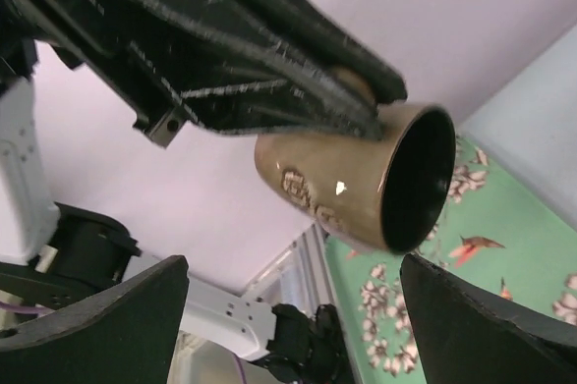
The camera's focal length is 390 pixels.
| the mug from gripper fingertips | 4.1 centimeters |
